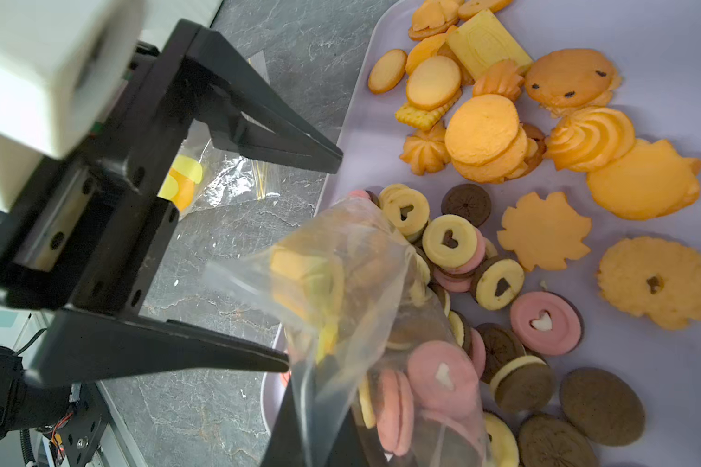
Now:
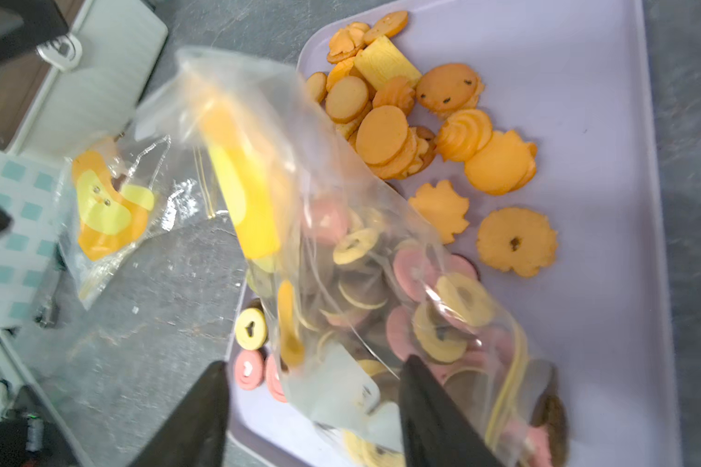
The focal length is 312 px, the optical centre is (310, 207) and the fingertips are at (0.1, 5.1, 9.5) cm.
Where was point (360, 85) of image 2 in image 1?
[452, 67]
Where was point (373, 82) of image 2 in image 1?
[469, 65]
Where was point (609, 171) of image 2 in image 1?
out of view
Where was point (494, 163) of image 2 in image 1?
[635, 180]
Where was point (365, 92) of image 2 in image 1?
[457, 77]
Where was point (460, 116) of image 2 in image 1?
[591, 116]
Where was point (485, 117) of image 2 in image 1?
[625, 119]
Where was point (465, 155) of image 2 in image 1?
[593, 164]
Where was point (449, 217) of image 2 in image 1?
[563, 238]
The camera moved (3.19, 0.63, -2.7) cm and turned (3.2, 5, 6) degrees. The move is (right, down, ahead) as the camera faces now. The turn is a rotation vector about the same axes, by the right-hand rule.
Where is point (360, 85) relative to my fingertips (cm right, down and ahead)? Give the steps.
Same point in image 1: (452, 67)
Lens distortion: small
Without the rotation = (452, 67) rotated by (-3.2, -5, -6) degrees = (404, 80)
Shift in x = 404 − 360 = 44 px
Pixels from centre = 404 − 310 = 94 px
Depth = (focal length × move right − pixels from centre × move ahead) ÷ shift = (312 × 3.19 − 94 × (-2.7)) ÷ 44 = (995.28 − (-253.8)) ÷ 44 = 1249.08 ÷ 44 = 28.4 cm
Right of the camera ≈ 4.6 cm
Down from the camera ≈ -10.4 cm
From the fingertips = (right, down, depth) − fingertips = (4.6, -10.4, 28.4) − (0.1, 5.1, 9.5) = (4.5, -15.5, 18.9) cm
Between the fingers? no
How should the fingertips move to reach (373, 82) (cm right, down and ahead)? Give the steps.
Same point in image 1: (469, 65)
Lens distortion: small
Without the rotation = (469, 65) rotated by (-3.2, -5, -6) degrees = (419, 77)
Shift in x = 419 − 373 = 46 px
Pixels from centre = 419 − 310 = 109 px
Depth = (focal length × move right − pixels from centre × move ahead) ÷ shift = (312 × 3.19 − 109 × (-2.7)) ÷ 46 = (995.28 − (-294.3)) ÷ 46 = 1289.58 ÷ 46 = 28.0 cm
Right of the camera ≈ 5.7 cm
Down from the camera ≈ -10.5 cm
From the fingertips = (right, down, depth) − fingertips = (5.7, -10.5, 28.0) − (0.1, 5.1, 9.5) = (5.6, -15.6, 18.5) cm
Between the fingers? no
